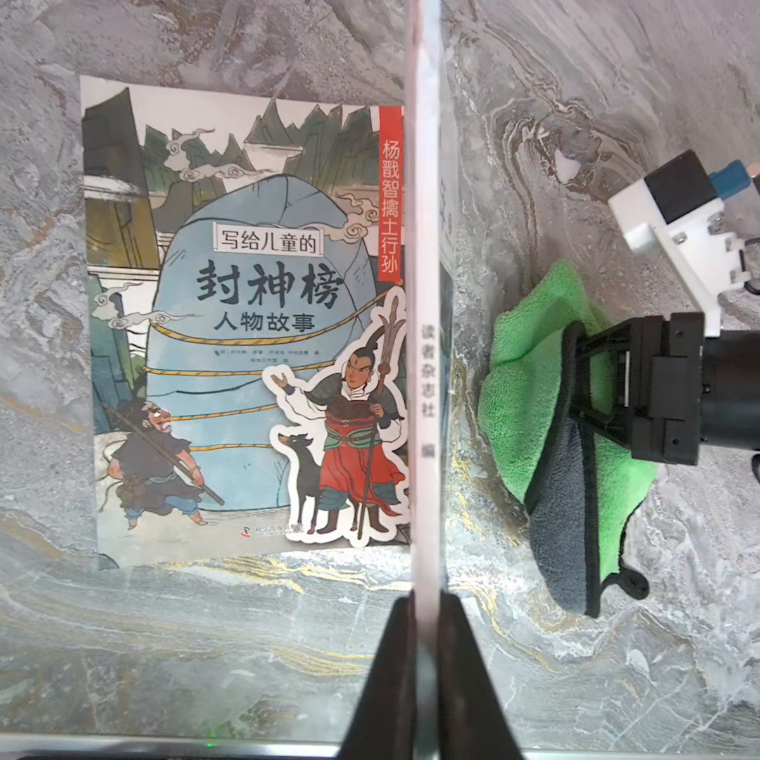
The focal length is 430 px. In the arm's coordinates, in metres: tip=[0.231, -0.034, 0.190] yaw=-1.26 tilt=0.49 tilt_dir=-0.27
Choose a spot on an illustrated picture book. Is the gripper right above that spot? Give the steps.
Illustrated picture book: at (246, 316)
Going straight down, the gripper lands at: (348, 441)
Error right in the image ≈ -0.057 m
Error up in the image ≈ 0.072 m
Image right, in the arm's axes = (cos(yaw), sin(yaw)) = (cos(-1.26), sin(-1.26)) = (0.306, -0.952)
Image up, in the arm's axes = (-sin(yaw), cos(yaw)) = (0.952, 0.306)
Move = error right · image right + error up · image up = -0.057 · (0.306, -0.952) + 0.072 · (0.952, 0.306) = (0.051, 0.076) m
Goal = tip + move = (0.231, -0.034) + (0.051, 0.076) = (0.282, 0.042) m
Length of the move = √(0.051² + 0.076²) = 0.092 m
Lined up (within 0.02 m)? 0.092 ≥ 0.02, so no
